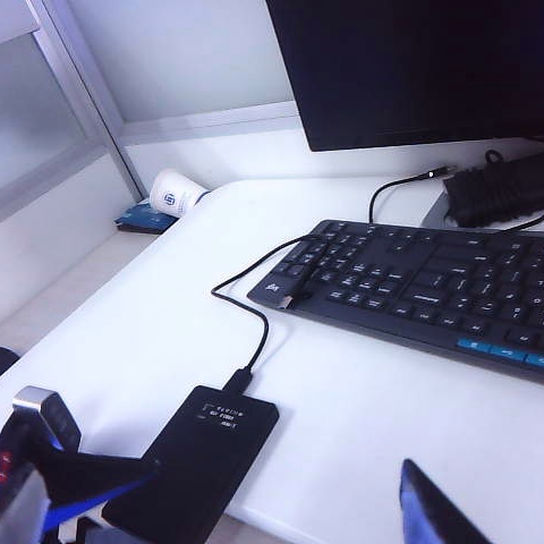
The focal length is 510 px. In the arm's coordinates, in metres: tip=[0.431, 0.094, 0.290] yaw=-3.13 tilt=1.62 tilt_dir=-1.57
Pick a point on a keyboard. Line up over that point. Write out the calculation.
Keyboard: pixel (532, 306)
Spot straight below the gripper: below the image
Offset right in the image ≈ 0.143 m
Offset up in the image ≈ 0.248 m
Image right, in the arm's axes = (cos(yaw), sin(yaw)) = (cos(-3.13), sin(-3.13)) = (-1.000, -0.012)
Image up, in the arm's axes = (-sin(yaw), cos(yaw)) = (0.012, -1.000)
Move = offset right × image right + offset up × image up = 0.143 × (-1.000, -0.012) + 0.248 × (0.012, -1.000) = (-0.140, -0.250) m
New position = tip + move = (0.431, 0.094) + (-0.140, -0.250) = (0.291, -0.156) m
Distance to move = √((-0.140)² + (-0.250)²) = 0.287 m
Already lined up (within 0.02 m)? 0.287 ≥ 0.02, so no
